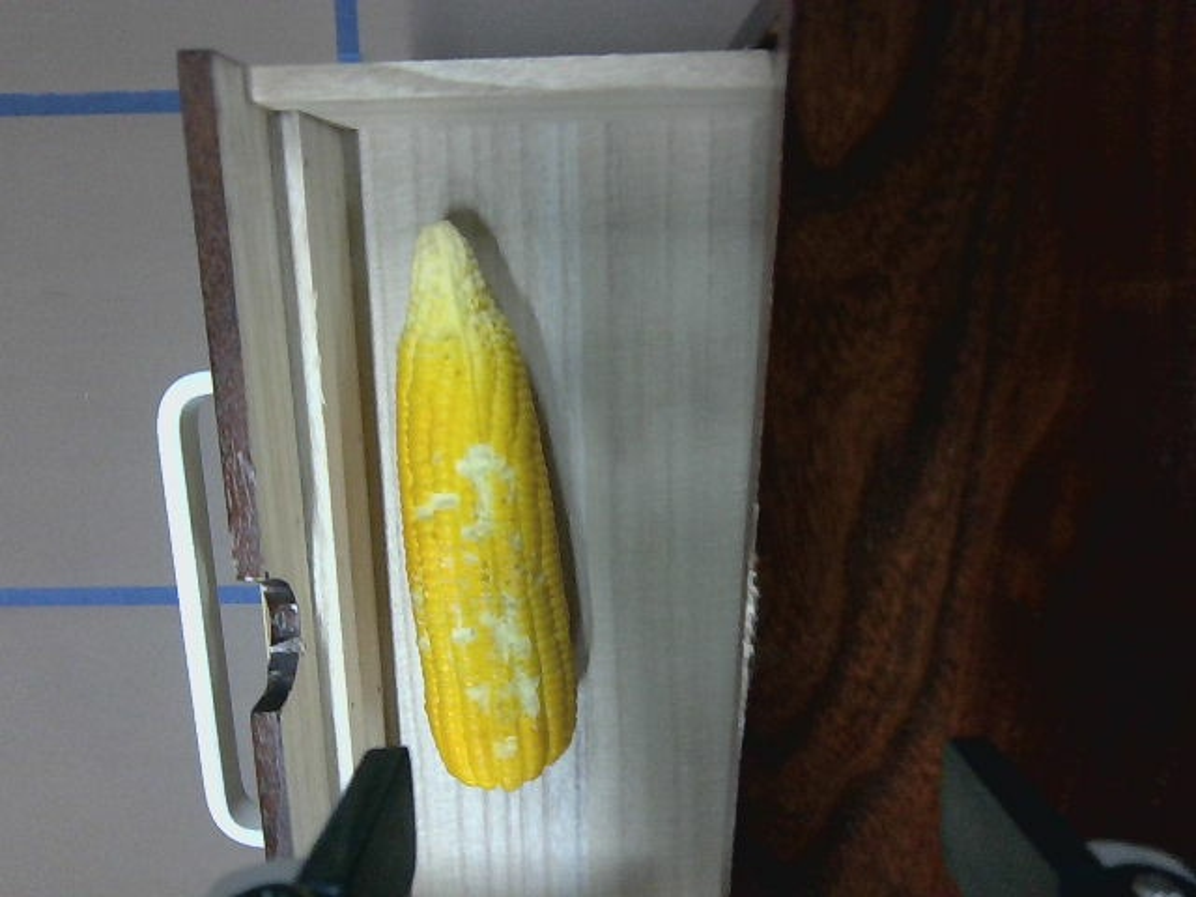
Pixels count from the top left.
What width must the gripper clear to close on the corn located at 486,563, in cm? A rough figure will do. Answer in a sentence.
For the corn located at 486,563, the width is 5 centimetres.
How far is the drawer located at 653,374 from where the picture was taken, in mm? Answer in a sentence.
The drawer located at 653,374 lies at roughly 288 millimetres from the camera.
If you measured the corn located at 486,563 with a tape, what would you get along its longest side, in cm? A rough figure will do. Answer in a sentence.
The overall length of the corn located at 486,563 works out to 17 centimetres.
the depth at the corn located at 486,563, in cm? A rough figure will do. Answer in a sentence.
The distance between the lens and the corn located at 486,563 is 25 centimetres.
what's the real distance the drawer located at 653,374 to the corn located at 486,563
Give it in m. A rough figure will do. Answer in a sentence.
The drawer located at 653,374 and the corn located at 486,563 sit about 0.09 metres from each other.
